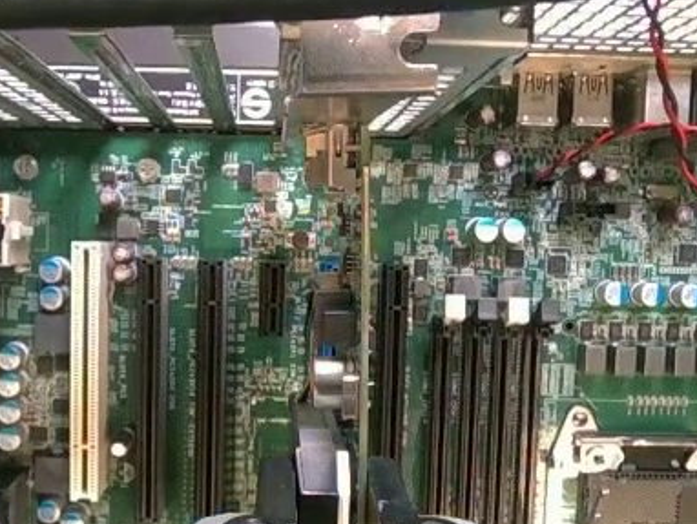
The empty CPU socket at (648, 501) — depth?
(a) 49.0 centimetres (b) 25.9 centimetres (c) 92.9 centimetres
(b)
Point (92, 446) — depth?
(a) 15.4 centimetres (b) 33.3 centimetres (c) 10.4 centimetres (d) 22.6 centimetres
(d)
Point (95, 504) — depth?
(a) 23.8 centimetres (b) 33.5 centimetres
(a)
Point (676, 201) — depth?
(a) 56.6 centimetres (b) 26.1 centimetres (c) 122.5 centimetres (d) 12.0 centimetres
(b)
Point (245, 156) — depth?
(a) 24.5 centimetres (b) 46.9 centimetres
(a)
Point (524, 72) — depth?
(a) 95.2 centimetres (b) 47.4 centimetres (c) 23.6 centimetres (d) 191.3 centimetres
(c)
